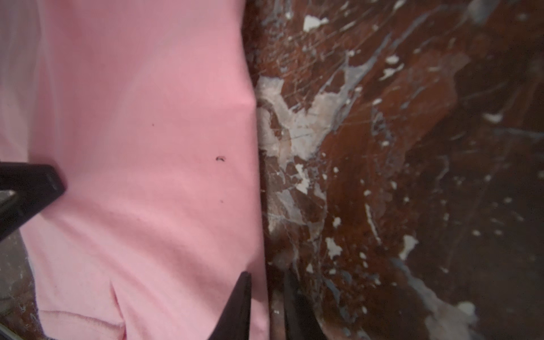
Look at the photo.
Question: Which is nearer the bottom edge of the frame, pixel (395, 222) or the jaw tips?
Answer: The jaw tips.

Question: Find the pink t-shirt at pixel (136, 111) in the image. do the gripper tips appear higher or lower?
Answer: Lower.

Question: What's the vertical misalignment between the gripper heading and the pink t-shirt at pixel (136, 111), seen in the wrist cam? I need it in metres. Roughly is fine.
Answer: 0.07 metres up.

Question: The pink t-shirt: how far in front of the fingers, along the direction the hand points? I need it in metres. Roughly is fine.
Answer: 0.04 metres.

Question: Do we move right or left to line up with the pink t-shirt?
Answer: Left.

